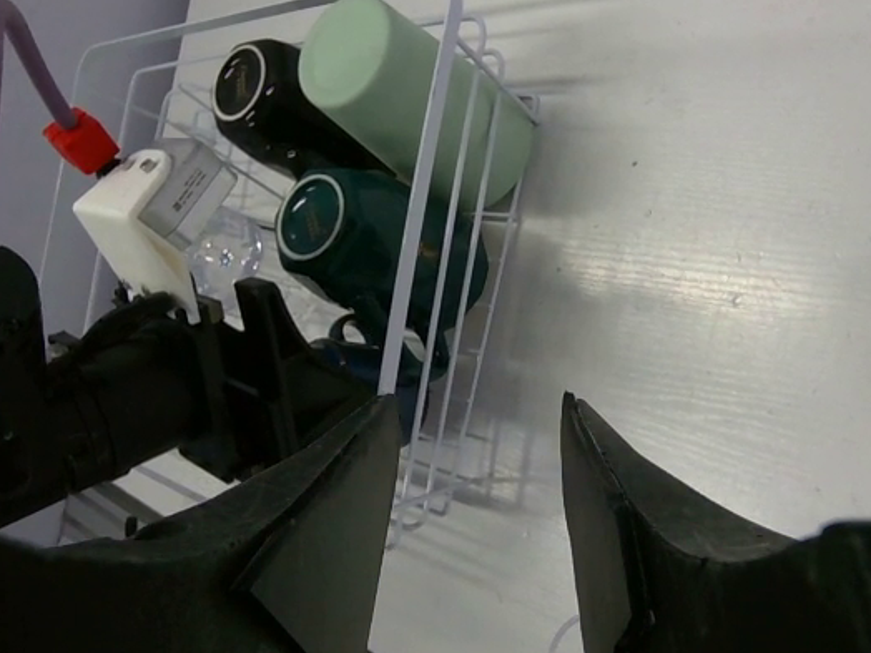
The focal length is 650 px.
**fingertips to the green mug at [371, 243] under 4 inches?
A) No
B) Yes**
A) No

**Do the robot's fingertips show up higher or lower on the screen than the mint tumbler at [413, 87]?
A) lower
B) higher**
A) lower

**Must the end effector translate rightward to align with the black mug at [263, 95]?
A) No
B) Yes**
A) No

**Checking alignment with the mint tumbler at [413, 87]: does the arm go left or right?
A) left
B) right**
A) left

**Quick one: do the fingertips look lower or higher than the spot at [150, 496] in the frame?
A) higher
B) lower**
A) higher

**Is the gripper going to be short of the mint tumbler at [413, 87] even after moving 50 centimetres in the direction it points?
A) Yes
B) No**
B) No

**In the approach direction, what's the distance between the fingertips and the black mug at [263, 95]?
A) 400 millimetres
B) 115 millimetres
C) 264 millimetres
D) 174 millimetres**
C) 264 millimetres

